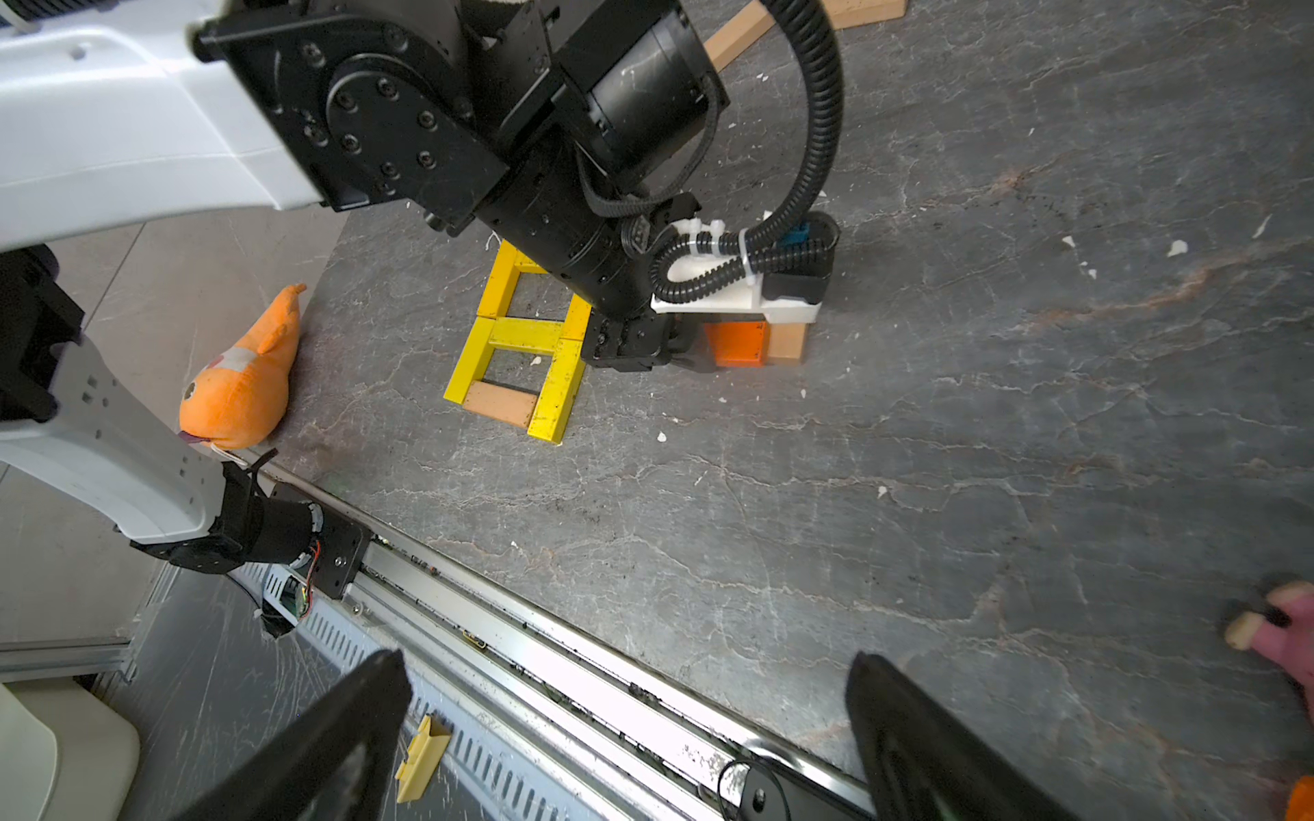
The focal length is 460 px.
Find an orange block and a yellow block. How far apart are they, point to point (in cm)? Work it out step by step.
Orange block: at (736, 340), depth ≈ 34.1 cm
Yellow block: at (554, 406), depth ≈ 41.1 cm
Offset in the image plane ≈ 15.4 cm
Depth offset = 41.1 - 34.1 = 7.0 cm
Straight-line distance = sqrt(offset in the image plane^2 + depth offset^2) = sqrt(15.4^2 + 7.0^2) = 16.9 cm
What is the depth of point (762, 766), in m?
0.272
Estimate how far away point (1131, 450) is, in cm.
24.8
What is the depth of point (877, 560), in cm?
28.2
